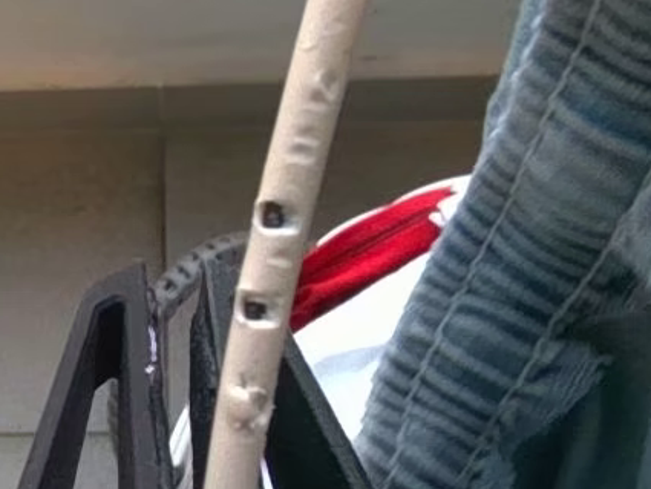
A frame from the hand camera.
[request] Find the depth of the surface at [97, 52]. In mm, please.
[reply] 681
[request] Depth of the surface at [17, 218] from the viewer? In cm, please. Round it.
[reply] 77
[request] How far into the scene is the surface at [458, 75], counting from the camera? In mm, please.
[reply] 782
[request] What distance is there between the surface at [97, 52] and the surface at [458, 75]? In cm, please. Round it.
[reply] 27
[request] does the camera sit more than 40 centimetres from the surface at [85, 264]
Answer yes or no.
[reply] yes
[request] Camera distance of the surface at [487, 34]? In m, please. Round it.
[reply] 0.71
